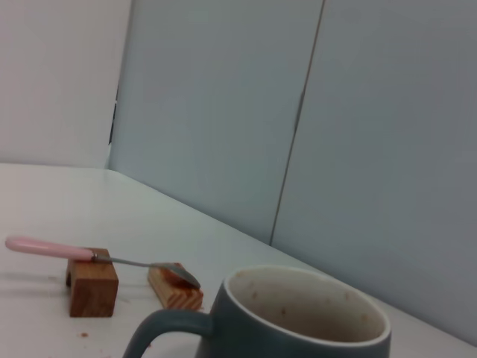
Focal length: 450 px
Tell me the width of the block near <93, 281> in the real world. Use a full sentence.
Edge to edge, the block near <93, 281> spans 3.1 cm.
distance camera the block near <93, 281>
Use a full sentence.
Relative to the camera, the block near <93, 281> sits at a depth of 32.4 cm.
